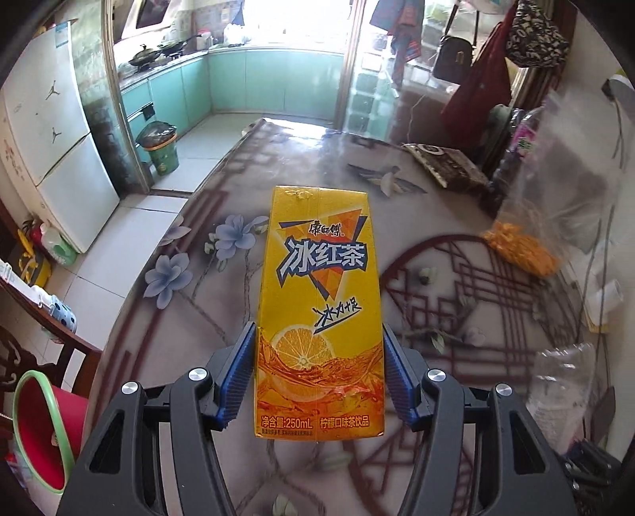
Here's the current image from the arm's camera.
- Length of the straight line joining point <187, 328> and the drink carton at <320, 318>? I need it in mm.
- roughly 158mm
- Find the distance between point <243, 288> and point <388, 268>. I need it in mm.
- roughly 154mm
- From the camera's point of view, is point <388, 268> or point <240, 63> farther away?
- point <240, 63>
